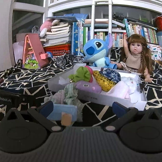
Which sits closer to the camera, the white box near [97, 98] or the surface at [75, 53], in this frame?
I'd say the white box near [97, 98].
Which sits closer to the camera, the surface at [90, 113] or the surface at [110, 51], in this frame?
I'd say the surface at [90, 113].
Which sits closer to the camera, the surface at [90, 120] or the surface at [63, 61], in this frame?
I'd say the surface at [90, 120].
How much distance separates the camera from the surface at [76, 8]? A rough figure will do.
That's 68 centimeters.
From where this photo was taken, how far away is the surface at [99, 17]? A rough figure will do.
It's roughly 70 centimeters from the lens.
